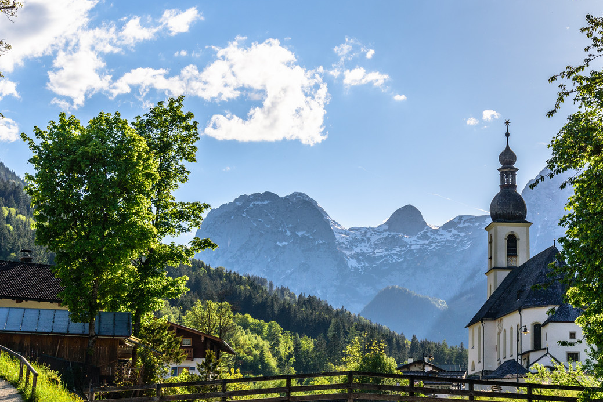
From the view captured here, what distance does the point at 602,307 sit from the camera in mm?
17018

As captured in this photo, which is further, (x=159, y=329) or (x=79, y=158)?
(x=159, y=329)

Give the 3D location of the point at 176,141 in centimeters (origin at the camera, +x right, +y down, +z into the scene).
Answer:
(-663, -313, 3687)

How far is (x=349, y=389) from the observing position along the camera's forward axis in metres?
23.8

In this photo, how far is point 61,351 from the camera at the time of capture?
1590 inches

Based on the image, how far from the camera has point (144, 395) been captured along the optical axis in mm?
30126

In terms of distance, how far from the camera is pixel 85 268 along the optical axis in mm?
31720

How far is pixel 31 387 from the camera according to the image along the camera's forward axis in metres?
25.8

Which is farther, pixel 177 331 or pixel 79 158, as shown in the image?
pixel 177 331

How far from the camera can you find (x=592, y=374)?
1753 cm

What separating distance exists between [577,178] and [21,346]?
110ft

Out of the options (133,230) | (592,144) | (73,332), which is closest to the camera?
(592,144)

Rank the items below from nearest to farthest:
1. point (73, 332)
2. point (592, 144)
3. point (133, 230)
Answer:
1. point (592, 144)
2. point (133, 230)
3. point (73, 332)

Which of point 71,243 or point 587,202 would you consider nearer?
point 587,202

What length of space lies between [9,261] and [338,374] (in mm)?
36789

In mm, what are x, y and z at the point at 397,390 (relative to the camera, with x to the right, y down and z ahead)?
(3447, 6780, 23524)

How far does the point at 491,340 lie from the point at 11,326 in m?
52.0

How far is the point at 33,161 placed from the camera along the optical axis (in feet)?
111

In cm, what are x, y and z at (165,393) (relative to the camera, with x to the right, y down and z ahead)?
(-650, 927, 3236)

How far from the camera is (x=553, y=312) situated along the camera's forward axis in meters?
57.0

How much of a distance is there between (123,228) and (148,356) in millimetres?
8259

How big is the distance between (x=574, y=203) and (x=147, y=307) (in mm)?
22008

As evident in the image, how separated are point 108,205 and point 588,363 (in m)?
23.3
